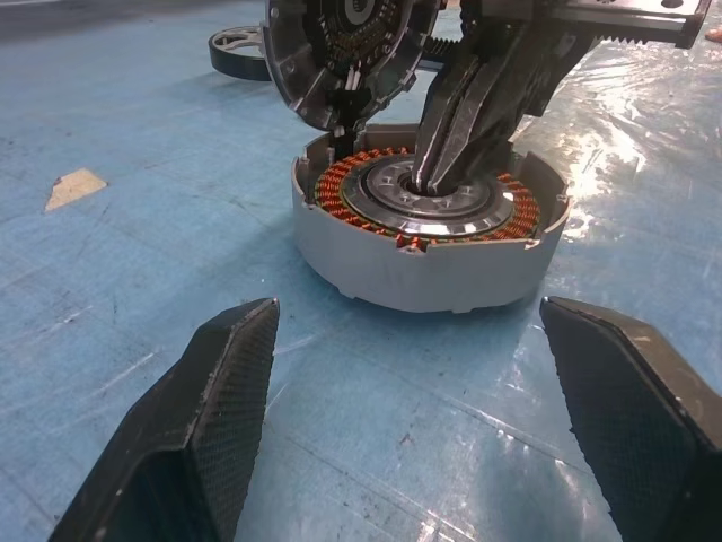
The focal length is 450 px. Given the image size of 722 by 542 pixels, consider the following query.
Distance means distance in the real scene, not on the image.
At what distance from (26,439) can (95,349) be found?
0.03 meters

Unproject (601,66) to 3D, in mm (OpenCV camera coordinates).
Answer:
(224, -198, 414)

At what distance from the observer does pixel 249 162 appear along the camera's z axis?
232mm

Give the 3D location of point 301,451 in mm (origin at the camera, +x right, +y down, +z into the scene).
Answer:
(-16, 45, 114)

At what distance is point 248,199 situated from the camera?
0.20 m

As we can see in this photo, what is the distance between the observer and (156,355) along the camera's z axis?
133mm

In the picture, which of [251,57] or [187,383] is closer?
[187,383]

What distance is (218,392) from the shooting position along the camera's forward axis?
2.66 inches

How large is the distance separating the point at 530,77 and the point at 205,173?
0.502ft

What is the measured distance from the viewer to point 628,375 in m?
0.07

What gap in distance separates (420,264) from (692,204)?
0.18 m

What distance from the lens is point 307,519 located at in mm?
102

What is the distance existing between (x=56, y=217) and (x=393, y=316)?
0.493 ft

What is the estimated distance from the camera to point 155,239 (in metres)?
0.18

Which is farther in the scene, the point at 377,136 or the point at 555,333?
the point at 377,136

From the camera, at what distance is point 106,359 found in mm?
132

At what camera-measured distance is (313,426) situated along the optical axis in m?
0.12

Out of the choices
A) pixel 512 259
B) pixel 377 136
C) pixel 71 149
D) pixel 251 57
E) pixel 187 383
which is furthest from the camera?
pixel 251 57

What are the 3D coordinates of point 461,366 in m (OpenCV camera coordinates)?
(0.030, 0.028, 0.137)

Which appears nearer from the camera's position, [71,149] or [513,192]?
[513,192]

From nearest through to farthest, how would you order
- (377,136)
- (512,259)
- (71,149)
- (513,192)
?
(512,259), (513,192), (377,136), (71,149)

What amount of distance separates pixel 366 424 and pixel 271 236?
0.297 ft

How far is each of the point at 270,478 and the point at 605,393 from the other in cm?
7.8
